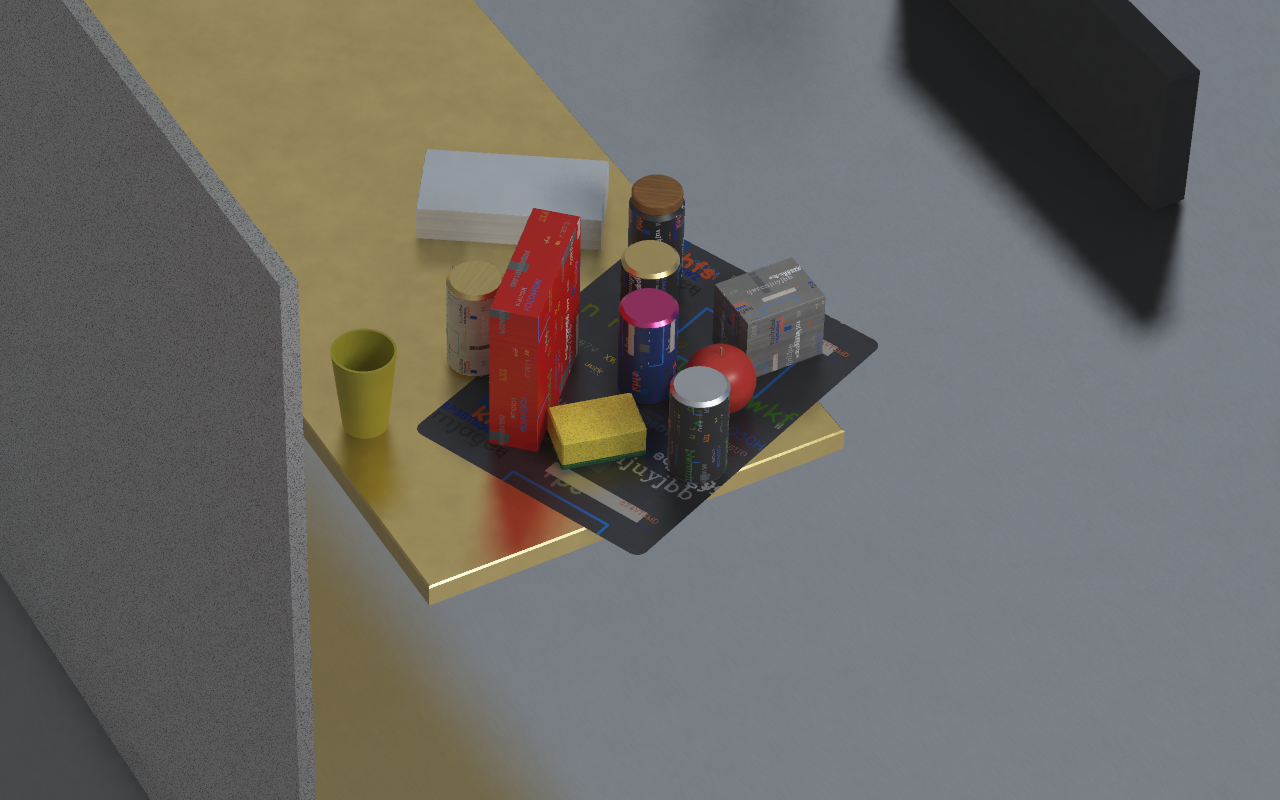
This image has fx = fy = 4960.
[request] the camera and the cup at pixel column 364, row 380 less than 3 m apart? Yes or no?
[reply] No
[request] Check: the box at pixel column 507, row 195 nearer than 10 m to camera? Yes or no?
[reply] Yes
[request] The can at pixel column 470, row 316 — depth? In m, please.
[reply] 5.49
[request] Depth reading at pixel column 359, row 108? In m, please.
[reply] 5.90
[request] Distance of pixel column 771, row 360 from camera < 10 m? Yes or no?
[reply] Yes
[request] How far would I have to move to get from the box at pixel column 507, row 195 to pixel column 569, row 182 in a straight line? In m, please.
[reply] 0.08
